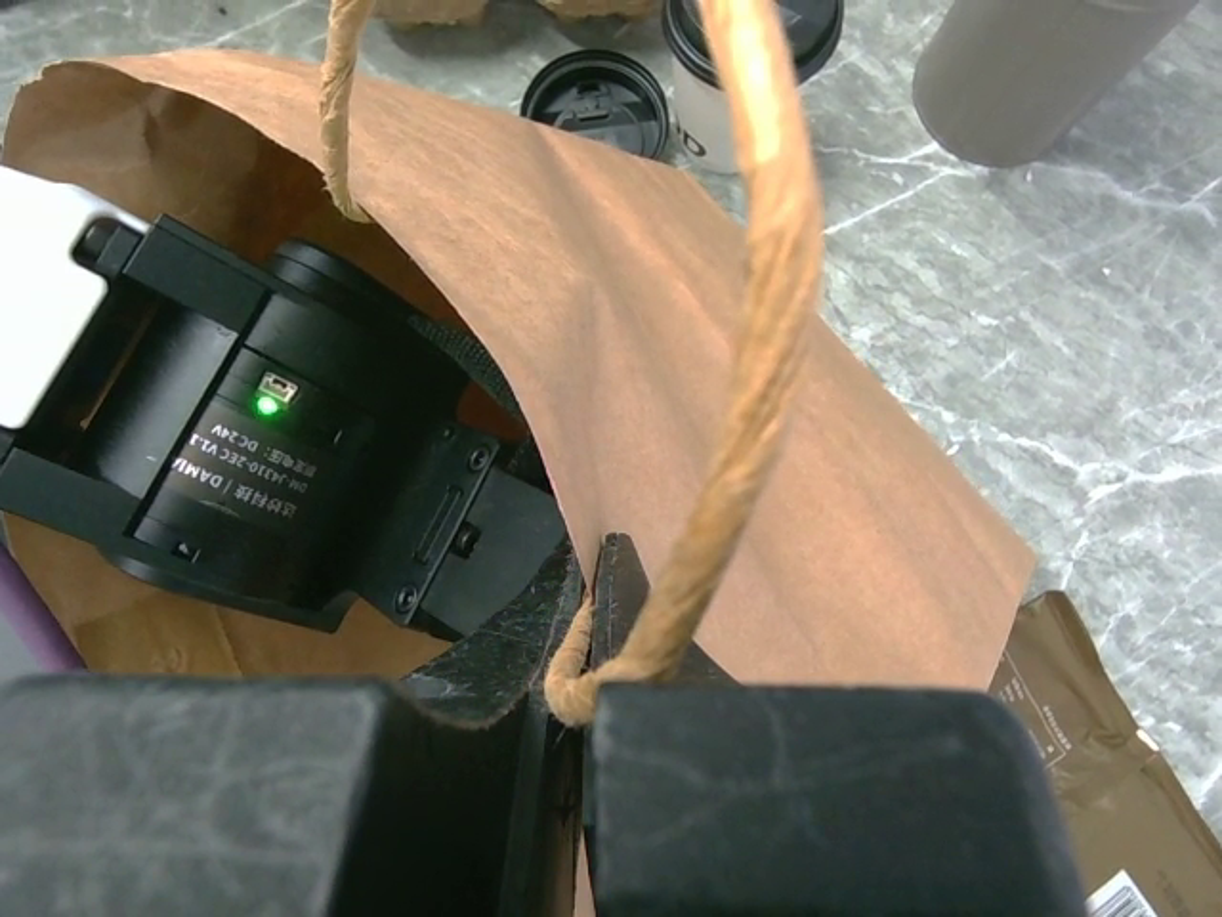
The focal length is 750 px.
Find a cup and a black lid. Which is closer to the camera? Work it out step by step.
Cup: at (812, 33), depth ≈ 35.9 cm
Black lid: at (592, 94), depth ≈ 47.7 cm
Depths: 35.9 < 47.7
Closer: cup
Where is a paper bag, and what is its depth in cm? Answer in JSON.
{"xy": [214, 142], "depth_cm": 19.4}
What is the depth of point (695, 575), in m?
0.07
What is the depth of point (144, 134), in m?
0.18
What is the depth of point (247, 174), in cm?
20.5
